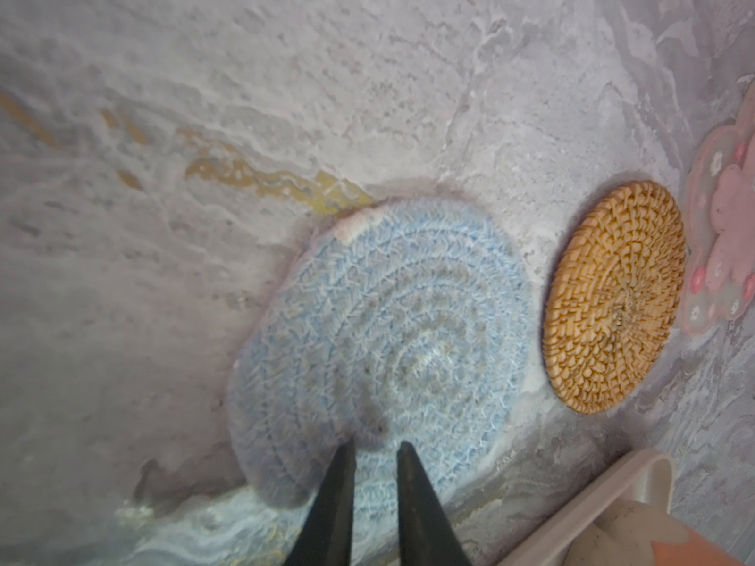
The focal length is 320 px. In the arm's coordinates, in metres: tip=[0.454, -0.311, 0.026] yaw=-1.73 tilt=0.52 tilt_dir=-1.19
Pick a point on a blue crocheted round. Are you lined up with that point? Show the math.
Blue crocheted round: at (382, 333)
Spot straight below the gripper: (356, 435)
Gap right in the picture ~ 0.009 m
Gap up in the picture ~ 0.032 m
Picture right, in the arm's axes = (cos(yaw), sin(yaw)) = (cos(-1.73), sin(-1.73)) = (-0.159, -0.987)
Picture up, in the arm's axes = (-sin(yaw), cos(yaw)) = (0.987, -0.159)
Move = gap right * picture right + gap up * picture up = 0.009 * (-0.159, -0.987) + 0.032 * (0.987, -0.159) = (0.030, -0.014) m
Goal = tip + move = (0.454, -0.311) + (0.030, -0.014) = (0.484, -0.325) m
Distance to move = sqrt(0.030**2 + (-0.014)**2) = 0.033 m
Lined up (within 0.02 m)? 0.033 >= 0.02, so no
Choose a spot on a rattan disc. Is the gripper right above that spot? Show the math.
Rattan disc: at (612, 298)
Spot straight below the gripper: (356, 435)
Gap right in the picture ~ 0.128 m
Gap up in the picture ~ 0.030 m
Picture right, in the arm's axes = (cos(yaw), sin(yaw)) = (cos(-1.73), sin(-1.73)) = (-0.159, -0.987)
Picture up, in the arm's axes = (-sin(yaw), cos(yaw)) = (0.987, -0.159)
Move = gap right * picture right + gap up * picture up = 0.128 * (-0.159, -0.987) + 0.030 * (0.987, -0.159) = (0.009, -0.131) m
Goal = tip + move = (0.454, -0.311) + (0.009, -0.131) = (0.463, -0.442) m
Distance to move = sqrt(0.009**2 + (-0.131)**2) = 0.131 m
Lined up (within 0.02 m)? 0.131 >= 0.02, so no
